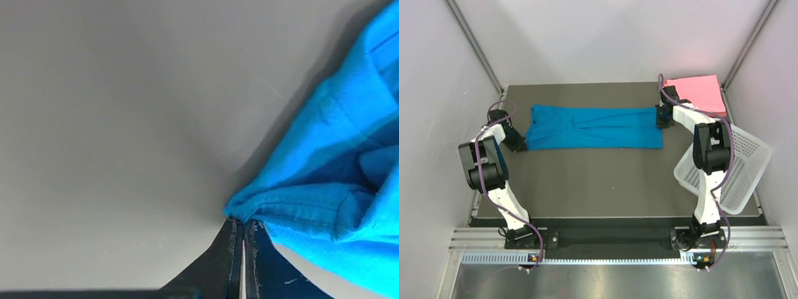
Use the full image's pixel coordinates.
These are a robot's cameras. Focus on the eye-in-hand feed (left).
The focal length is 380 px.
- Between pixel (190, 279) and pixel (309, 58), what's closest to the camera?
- pixel (190, 279)
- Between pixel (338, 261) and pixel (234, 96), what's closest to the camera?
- pixel (234, 96)
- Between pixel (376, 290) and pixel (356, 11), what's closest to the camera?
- pixel (356, 11)
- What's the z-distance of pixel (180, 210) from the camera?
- approx. 145 millimetres
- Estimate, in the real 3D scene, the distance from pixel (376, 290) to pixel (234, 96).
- approx. 118 millimetres
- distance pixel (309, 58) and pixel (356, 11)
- approx. 21 millimetres
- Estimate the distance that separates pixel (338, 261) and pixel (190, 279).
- approx. 96 millimetres
